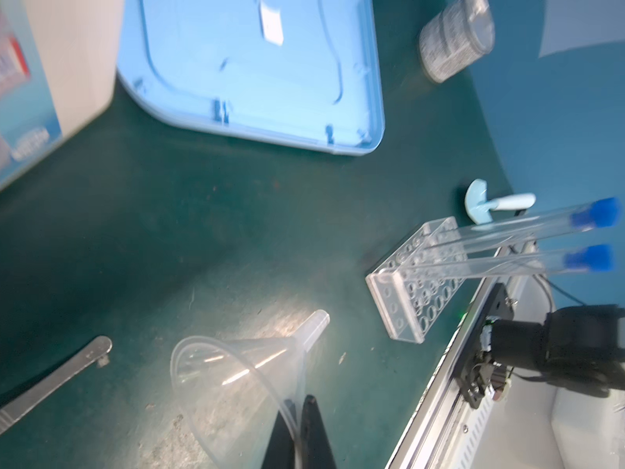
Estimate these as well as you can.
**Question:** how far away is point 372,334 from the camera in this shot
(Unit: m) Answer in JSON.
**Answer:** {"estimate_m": 0.274}

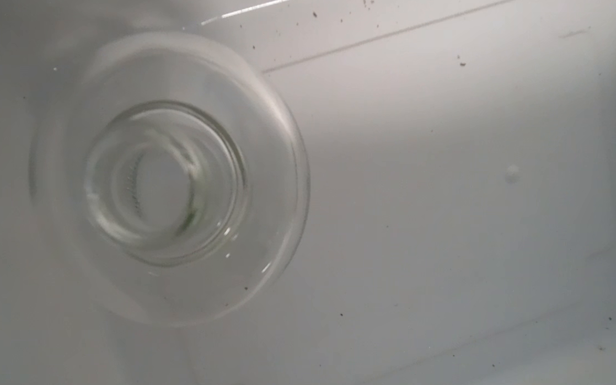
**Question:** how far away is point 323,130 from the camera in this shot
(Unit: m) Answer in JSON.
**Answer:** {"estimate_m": 0.160}

